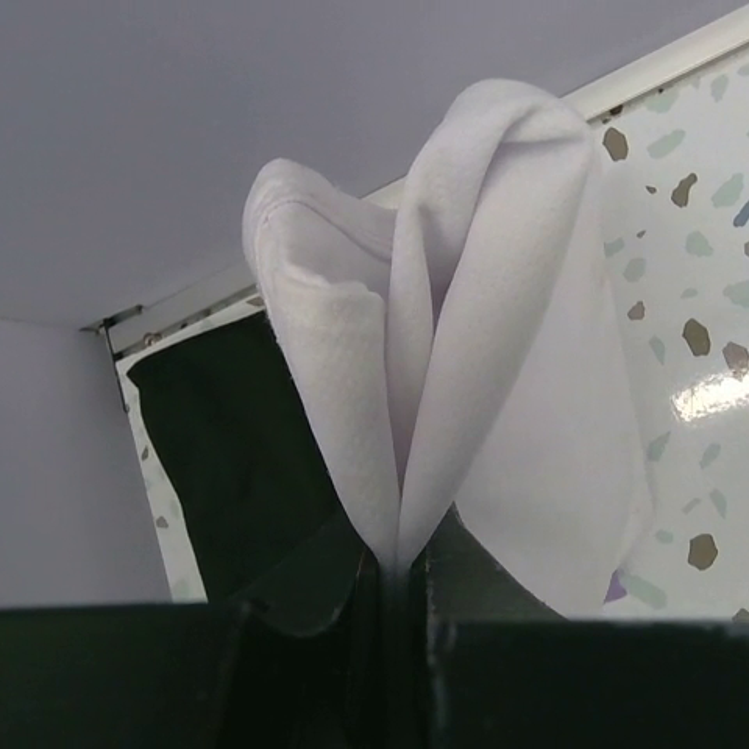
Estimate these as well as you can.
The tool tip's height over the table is 20.9 cm.
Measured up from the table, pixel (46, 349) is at 2.3 cm.
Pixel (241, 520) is 4.2 cm above the table.
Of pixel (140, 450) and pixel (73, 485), pixel (140, 450) is lower.
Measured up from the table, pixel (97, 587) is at 2.6 cm.
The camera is 34.8 cm above the table.
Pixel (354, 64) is 10.4 cm above the table.
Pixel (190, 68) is 15.1 cm above the table.
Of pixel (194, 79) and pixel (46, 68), pixel (46, 68) is higher.
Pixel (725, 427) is 0.0 cm above the table.
